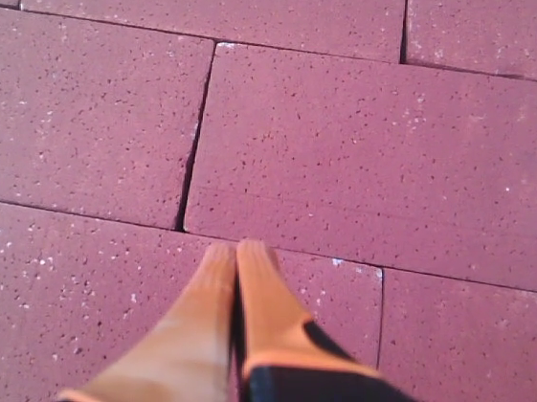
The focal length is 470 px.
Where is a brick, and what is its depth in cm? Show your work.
Pixel: (386, 165)
Opposite edges: (365, 261), (396, 65)
Span in the image = √((396 - 365)² + (261 - 65)²) = 198 px
True span ≈ 11.7 cm
Depth = focal length · true span / span in the image = 470 · 11.7 / 198 = 27.8 cm
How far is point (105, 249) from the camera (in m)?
0.262
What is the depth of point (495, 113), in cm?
27.4
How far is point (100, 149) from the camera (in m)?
0.278
